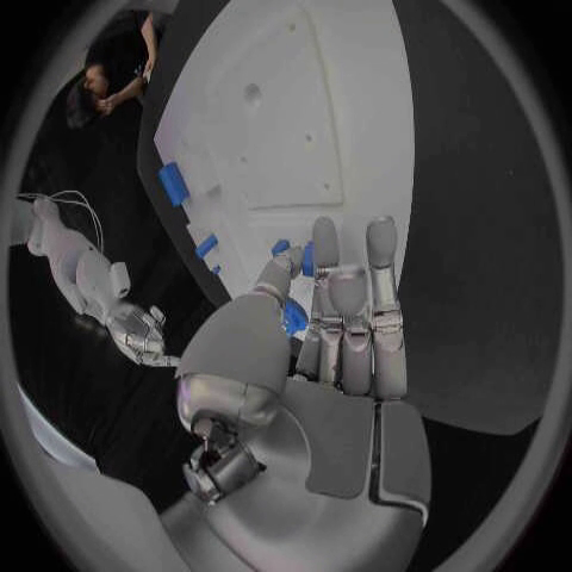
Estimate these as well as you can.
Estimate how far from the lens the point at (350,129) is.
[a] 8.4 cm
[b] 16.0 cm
a
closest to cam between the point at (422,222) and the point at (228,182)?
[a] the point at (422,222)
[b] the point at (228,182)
a
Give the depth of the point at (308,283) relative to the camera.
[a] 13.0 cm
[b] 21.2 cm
b
